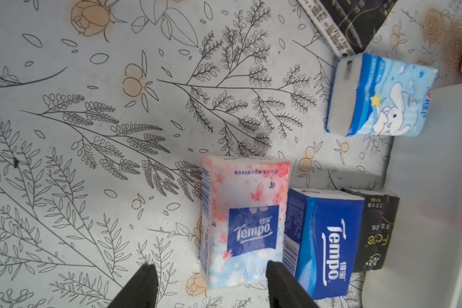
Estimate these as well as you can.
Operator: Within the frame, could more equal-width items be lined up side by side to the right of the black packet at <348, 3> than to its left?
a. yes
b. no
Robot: b.
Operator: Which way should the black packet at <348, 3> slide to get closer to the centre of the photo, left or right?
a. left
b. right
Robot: a.
